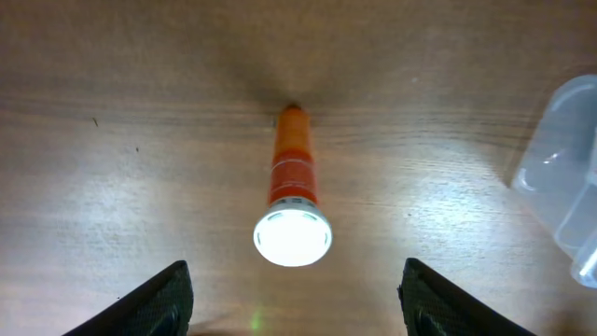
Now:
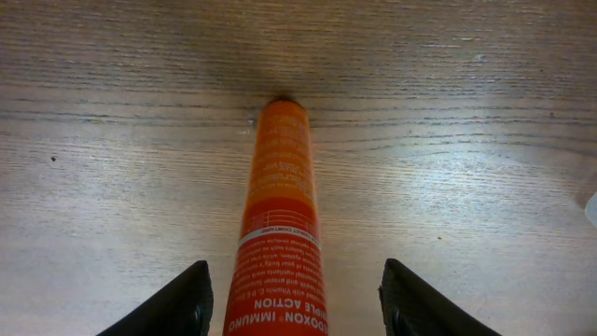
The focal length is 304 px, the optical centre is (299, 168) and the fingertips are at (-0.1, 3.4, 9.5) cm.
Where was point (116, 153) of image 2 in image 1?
[178, 146]
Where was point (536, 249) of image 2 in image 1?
[486, 225]
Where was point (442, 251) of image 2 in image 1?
[413, 227]
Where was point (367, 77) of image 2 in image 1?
[347, 93]
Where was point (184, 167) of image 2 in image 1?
[224, 156]
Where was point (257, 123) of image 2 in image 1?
[277, 123]
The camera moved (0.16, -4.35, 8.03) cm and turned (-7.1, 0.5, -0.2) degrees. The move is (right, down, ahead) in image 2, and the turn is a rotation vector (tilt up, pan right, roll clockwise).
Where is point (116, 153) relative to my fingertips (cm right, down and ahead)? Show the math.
In image 1: (178, 146)
Lens distortion: small
Without the rotation = (178, 146) rotated by (7.1, -0.5, 0.2) degrees = (173, 107)
Parallax in x = 173 - 116 = 57 px
Pixels from centre = 173 - 299 = -126 px
Depth = (focal length · move right - pixels from centre · move ahead) / parallax = (304 · 0.16 - (-126) · 8.03) / 57 = (48.64 - (-1011.78)) / 57 = 1060.42 / 57 = 18.6 cm
Right of the camera = (x - centre x) · depth / focal length = (116 - 299) · 18.6 / 304 = -11.2 cm
Down from the camera = (y - centre y) · depth / focal length = (153 - 168) · 18.6 / 304 = -0.9 cm
Offset = (right, down, depth) - fingertips = (-11.2, -0.9, 18.6) - (-0.1, 3.4, 9.5) = (-11.1, -4.3, 9.1) cm
Between the fingers? no
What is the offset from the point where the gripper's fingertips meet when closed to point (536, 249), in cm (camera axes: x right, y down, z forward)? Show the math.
In image 1: (486, 225)
Lens distortion: small
Without the rotation = (486, 225) rotated by (7.1, -0.5, 0.2) degrees = (479, 187)
Parallax in y = 187 - 249 = -62 px
Pixels from centre = 187 - 168 = 19 px
Depth = (focal length · move down - pixels from centre · move ahead) / parallax = (304 · (-4.35) - 19 · 8.03) / (-62) = (-1322.4 - 152.57) / (-62) = -1474.97 / (-62) = 23.8 cm
Right of the camera ≈ 18.9 cm
Down from the camera ≈ 6.4 cm
Offset = (right, down, depth) - fingertips = (18.9, 6.4, 23.8) - (-0.1, 3.4, 9.5) = (19.0, 3.0, 14.3) cm
Between the fingers? no
